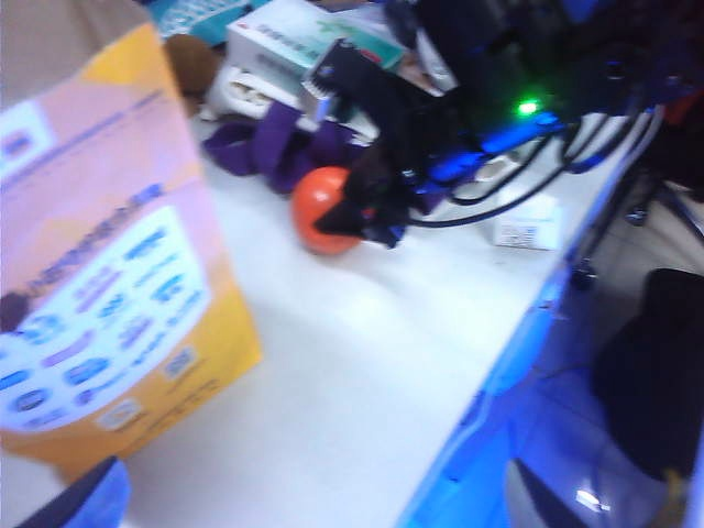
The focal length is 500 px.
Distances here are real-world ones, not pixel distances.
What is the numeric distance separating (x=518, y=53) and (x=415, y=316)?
8.84 inches

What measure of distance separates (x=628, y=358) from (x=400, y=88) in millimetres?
983

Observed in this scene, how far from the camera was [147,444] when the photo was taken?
1.174ft

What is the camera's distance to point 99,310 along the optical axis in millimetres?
226

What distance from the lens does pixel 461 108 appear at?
1.084 feet

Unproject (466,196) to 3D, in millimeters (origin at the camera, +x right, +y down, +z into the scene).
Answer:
(111, -73, 524)

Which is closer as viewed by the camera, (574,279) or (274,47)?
(274,47)

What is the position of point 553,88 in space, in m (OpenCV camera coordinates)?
(0.110, -0.101, 0.286)

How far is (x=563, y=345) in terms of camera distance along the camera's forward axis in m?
1.308

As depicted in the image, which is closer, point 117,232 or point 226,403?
point 117,232

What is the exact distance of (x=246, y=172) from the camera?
52.6cm

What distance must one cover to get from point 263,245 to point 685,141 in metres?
1.207

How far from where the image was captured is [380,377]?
0.396m

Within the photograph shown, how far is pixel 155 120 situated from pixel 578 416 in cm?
124.1

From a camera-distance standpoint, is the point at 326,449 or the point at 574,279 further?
the point at 574,279

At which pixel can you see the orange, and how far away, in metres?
(325, 209), 0.418 metres

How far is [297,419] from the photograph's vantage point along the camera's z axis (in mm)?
373

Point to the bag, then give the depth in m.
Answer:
[106,276], 0.219 m

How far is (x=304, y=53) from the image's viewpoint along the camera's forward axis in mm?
488
